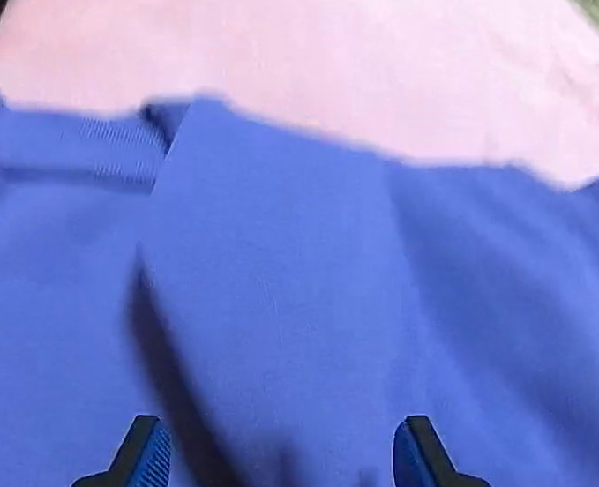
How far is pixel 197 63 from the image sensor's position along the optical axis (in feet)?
1.136

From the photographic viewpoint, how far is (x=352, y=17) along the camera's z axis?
457mm

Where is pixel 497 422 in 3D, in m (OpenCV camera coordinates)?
(0.078, 0.068, 0.194)

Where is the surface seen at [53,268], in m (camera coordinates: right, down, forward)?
(-0.092, 0.008, 0.190)

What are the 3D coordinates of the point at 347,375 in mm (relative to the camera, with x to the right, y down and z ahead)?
(14, 39, 158)

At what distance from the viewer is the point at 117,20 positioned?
0.363 meters

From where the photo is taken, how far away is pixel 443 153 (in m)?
0.353

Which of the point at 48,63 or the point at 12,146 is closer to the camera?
the point at 12,146

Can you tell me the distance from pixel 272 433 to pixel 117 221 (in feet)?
0.369

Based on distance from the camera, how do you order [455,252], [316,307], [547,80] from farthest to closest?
[547,80] > [455,252] > [316,307]

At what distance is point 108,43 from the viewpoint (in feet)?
1.120

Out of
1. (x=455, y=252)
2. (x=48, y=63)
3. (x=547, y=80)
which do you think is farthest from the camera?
(x=547, y=80)

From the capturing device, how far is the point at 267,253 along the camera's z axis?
0.179 meters

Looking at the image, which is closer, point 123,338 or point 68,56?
point 123,338

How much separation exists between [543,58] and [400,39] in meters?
0.217

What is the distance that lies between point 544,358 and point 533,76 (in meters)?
0.398

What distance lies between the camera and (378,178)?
23.1cm

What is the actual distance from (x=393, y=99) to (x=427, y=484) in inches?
13.03

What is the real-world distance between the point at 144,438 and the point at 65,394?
0.259 ft

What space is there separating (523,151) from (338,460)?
33.1cm

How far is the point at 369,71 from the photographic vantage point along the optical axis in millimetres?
399

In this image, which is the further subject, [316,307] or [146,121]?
[146,121]

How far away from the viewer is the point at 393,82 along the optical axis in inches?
15.69
